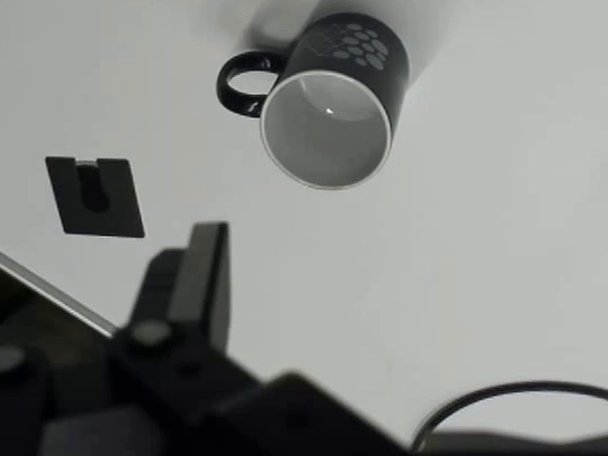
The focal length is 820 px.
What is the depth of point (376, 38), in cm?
53.3
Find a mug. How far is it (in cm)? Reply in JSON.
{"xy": [328, 111], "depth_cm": 58.7}
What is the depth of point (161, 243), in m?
0.71
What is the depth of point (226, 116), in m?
0.63
